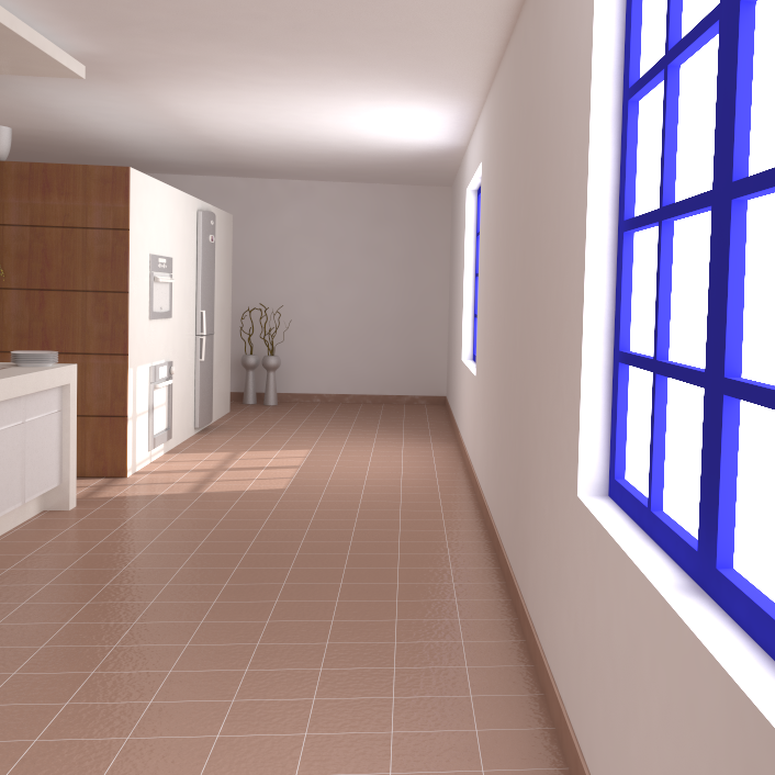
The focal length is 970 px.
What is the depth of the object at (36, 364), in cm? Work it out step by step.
Opposite edges: (13, 363), (56, 363)
Real size ≈ 22.7 cm
Size in pixels = 56 − 13 = 43 px
Depth = focal length × real size ÷ size in pixels = 970 × 22.7 ÷ 43 = 512.1 cm
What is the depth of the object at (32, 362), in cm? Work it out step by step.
Opposite edges: (11, 361), (58, 361)
Real size ≈ 24.9 cm
Size in pixels = 58 − 11 = 47 px
Depth = focal length × real size ÷ size in pixels = 970 × 24.9 ÷ 47 = 513.9 cm
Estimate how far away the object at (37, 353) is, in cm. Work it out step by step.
Opposite edges: (11, 353), (57, 352)
Real size ≈ 24.9 cm
Size in pixels = √((57 − 11)² + (353 − 352)²) = 46 px
Depth = focal length × real size ÷ size in pixels = 970 × 24.9 ÷ 46 = 525.1 cm
